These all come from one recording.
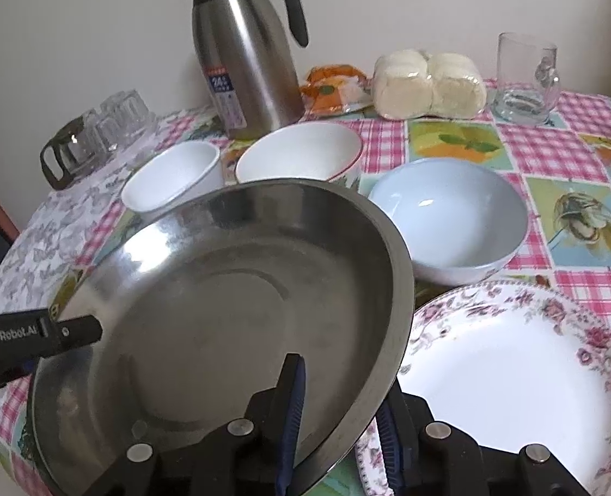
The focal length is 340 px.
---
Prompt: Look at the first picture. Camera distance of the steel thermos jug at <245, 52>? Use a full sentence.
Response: The camera sees the steel thermos jug at <245, 52> at a depth of 0.370 meters.

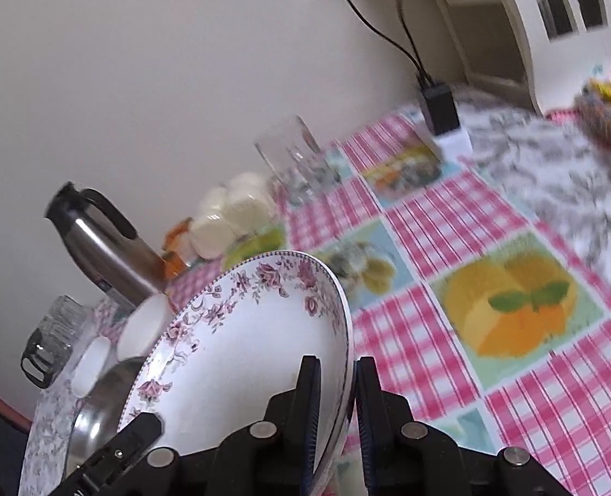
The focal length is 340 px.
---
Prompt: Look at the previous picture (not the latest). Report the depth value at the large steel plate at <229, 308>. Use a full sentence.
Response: By my estimate, the large steel plate at <229, 308> is 0.196 meters from the camera.

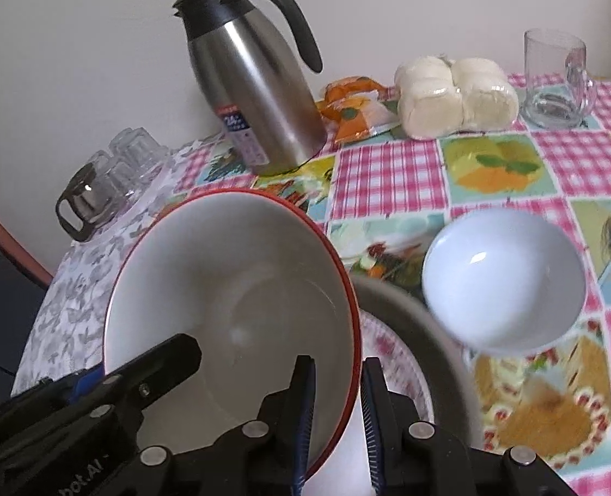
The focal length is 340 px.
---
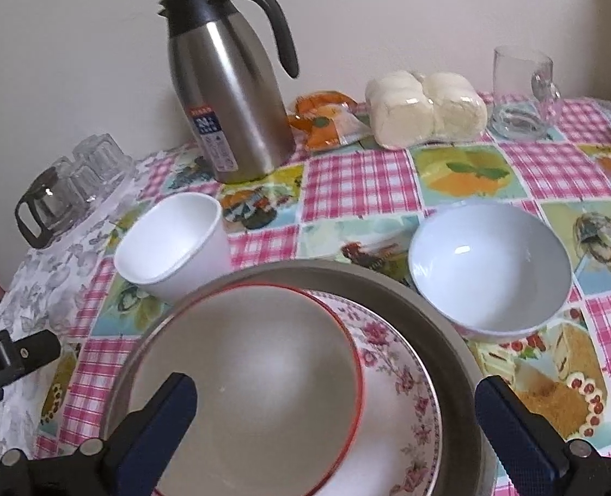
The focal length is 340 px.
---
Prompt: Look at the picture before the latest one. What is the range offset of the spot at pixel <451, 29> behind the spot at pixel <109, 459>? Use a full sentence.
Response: Measured from the camera, the spot at pixel <451, 29> sits behind the spot at pixel <109, 459> by 0.339 meters.

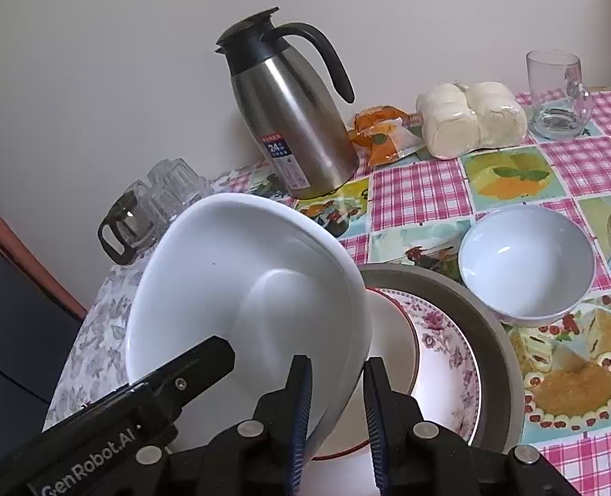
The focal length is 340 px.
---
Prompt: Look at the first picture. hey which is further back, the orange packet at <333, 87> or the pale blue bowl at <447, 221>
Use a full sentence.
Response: When the orange packet at <333, 87> and the pale blue bowl at <447, 221> are compared by camera distance, the farther is the orange packet.

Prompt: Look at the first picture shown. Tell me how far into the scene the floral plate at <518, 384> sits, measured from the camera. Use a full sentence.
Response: By my estimate, the floral plate at <518, 384> is 0.163 meters from the camera.

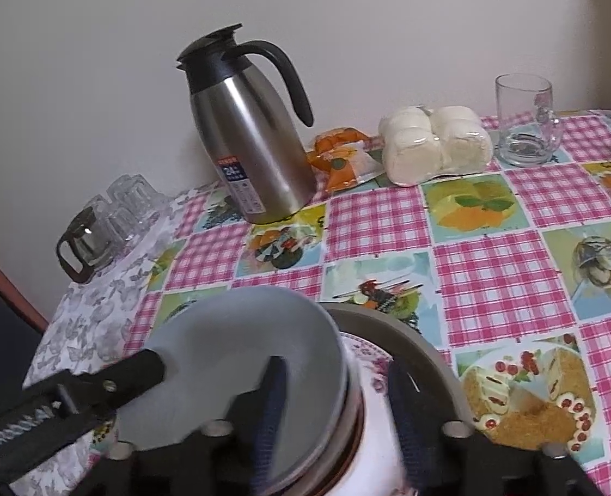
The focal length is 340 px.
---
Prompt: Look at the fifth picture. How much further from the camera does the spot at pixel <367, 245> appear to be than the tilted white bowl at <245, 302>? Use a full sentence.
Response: Along the depth axis, the spot at pixel <367, 245> lies beyond the tilted white bowl at <245, 302> by 0.206 meters.

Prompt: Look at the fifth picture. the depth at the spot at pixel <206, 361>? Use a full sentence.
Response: The image puts the spot at pixel <206, 361> at a depth of 0.133 meters.

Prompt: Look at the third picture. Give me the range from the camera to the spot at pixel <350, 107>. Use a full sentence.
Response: The distance from the camera to the spot at pixel <350, 107> is 0.400 meters.

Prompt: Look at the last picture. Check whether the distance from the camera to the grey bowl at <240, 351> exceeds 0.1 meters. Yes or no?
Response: Yes

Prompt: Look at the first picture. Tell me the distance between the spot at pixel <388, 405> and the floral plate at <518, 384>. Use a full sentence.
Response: Taking depth into account, the spot at pixel <388, 405> and the floral plate at <518, 384> are 0.138 meters apart.

